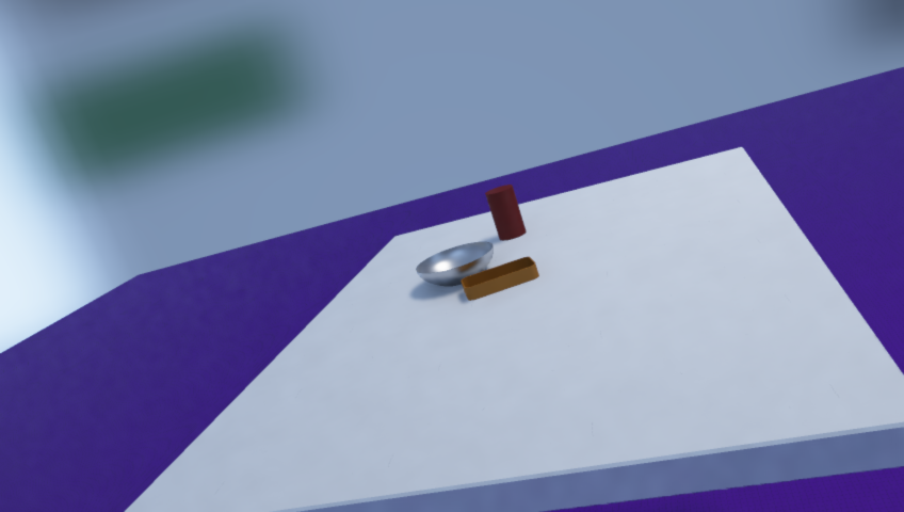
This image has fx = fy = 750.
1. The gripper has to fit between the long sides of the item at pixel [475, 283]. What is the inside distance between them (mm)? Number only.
44
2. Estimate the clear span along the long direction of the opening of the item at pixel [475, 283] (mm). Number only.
87
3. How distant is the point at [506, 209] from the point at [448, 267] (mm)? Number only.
133
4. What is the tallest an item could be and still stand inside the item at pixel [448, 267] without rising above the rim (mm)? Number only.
23
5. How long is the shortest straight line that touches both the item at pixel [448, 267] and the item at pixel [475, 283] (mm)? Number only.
8
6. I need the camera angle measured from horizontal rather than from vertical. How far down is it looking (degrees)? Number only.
14
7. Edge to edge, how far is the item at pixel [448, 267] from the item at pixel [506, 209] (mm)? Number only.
87
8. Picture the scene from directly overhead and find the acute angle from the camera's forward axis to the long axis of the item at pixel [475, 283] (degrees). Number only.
88
